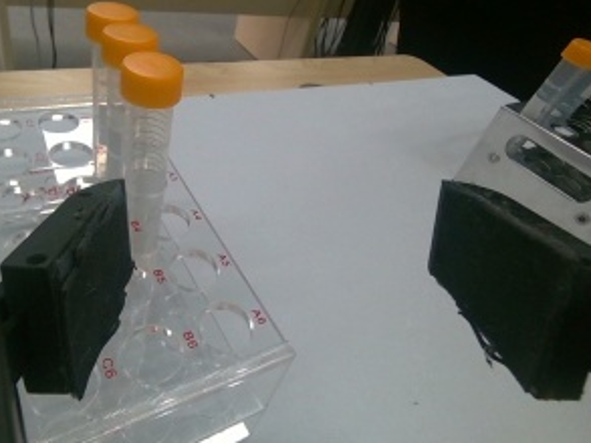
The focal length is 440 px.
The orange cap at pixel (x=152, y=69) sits 14.2 centimetres from the camera.
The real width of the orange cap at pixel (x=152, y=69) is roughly 1.9 centimetres.
